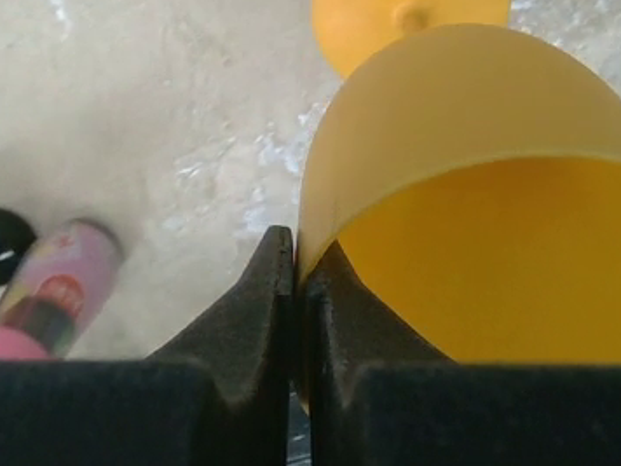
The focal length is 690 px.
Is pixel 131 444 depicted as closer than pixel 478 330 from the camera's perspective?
Yes

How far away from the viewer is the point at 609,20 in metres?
0.304

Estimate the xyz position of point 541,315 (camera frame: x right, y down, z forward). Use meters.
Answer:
(0.055, 0.019, 0.164)

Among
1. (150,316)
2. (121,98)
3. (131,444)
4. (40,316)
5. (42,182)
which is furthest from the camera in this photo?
(150,316)

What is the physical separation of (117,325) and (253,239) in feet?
0.352

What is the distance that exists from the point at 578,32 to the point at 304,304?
0.255 meters

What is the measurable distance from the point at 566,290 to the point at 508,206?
0.091 feet

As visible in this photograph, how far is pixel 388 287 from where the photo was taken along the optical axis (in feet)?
0.566

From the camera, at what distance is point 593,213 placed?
0.162 metres

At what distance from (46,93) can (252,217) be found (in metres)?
0.124

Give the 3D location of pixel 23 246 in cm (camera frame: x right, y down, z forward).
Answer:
(-15.8, 0.7, 37.8)

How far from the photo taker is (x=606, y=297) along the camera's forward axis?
15.4cm

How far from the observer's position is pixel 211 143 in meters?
0.352

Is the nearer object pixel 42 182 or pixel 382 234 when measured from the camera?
pixel 382 234

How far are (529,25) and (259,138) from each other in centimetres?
14.2

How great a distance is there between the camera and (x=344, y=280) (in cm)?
11.7

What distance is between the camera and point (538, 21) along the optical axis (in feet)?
1.006

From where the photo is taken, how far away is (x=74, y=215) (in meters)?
0.381

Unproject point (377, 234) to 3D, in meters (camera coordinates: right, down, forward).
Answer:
(0.017, 0.000, 0.178)

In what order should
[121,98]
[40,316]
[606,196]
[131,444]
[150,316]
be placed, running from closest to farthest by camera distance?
1. [131,444]
2. [606,196]
3. [40,316]
4. [121,98]
5. [150,316]

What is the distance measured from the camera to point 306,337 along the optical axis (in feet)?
0.352

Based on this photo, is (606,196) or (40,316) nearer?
(606,196)

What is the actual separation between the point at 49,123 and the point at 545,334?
282 mm
